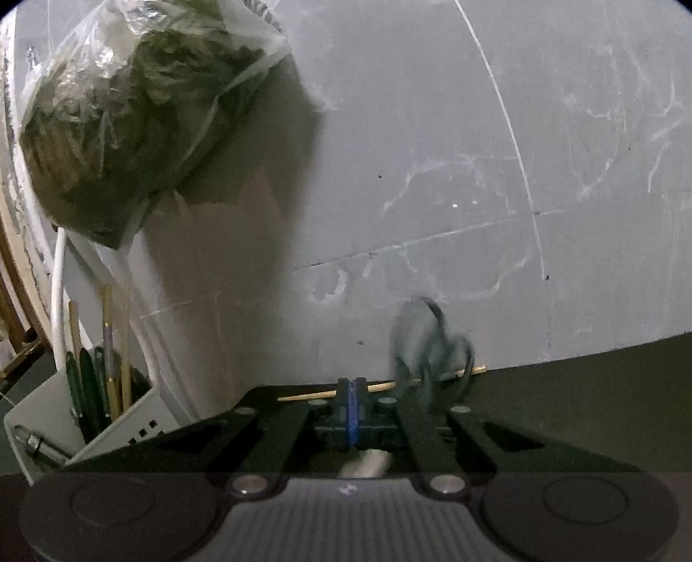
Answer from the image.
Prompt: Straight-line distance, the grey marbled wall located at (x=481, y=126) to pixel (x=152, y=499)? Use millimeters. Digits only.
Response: 278

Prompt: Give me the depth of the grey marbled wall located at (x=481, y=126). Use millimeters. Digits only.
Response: 226

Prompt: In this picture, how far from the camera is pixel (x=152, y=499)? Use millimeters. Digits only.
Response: 41

